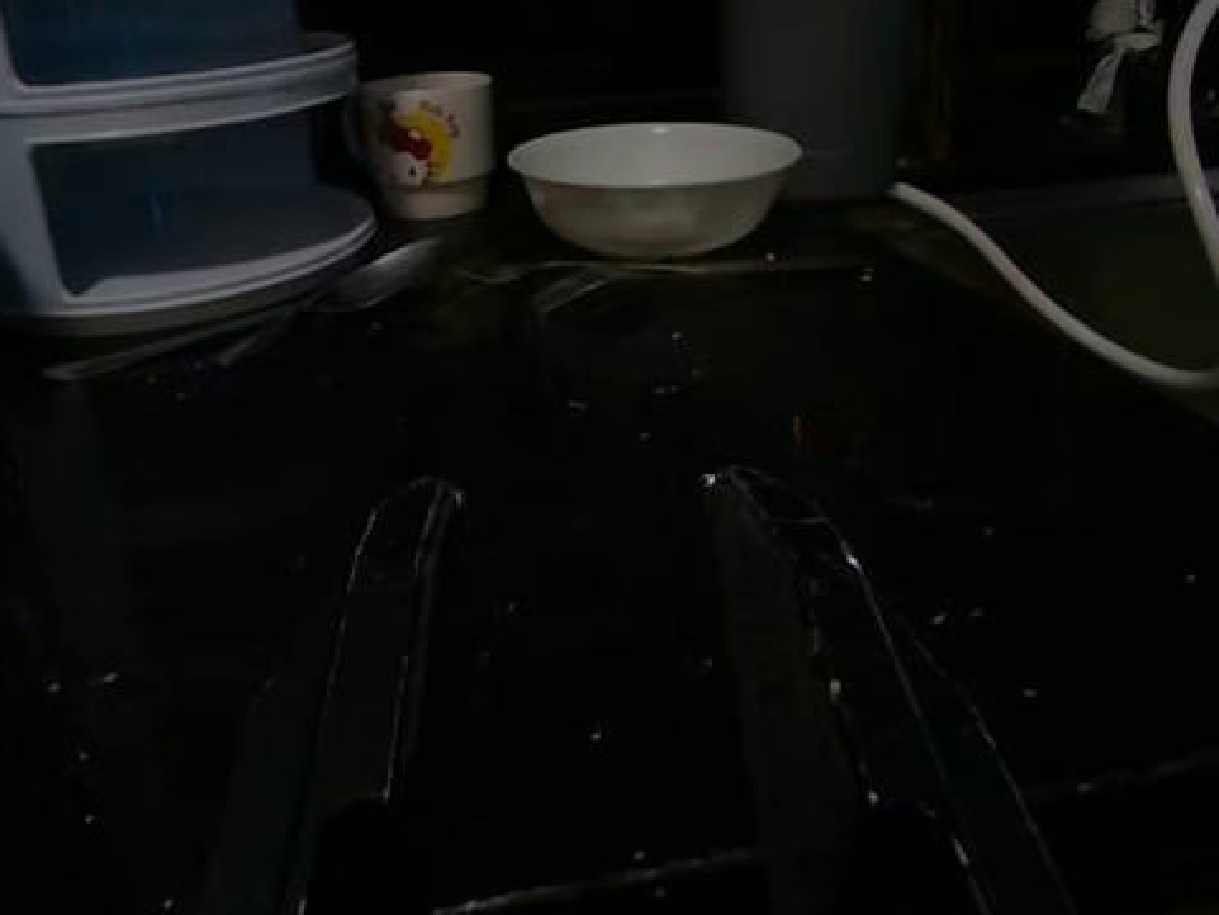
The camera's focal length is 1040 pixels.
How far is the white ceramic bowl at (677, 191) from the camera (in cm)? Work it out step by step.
Physical size ~ 13.1 cm
Edge pixels: (528, 191), (779, 191)
Size in the image = 779 - 528 = 251 px
Depth = focal length * physical size / size in the image = 1040 * 13.1 / 251 = 54.3 cm
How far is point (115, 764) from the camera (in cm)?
23.8
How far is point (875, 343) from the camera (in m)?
0.444
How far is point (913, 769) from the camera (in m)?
0.069
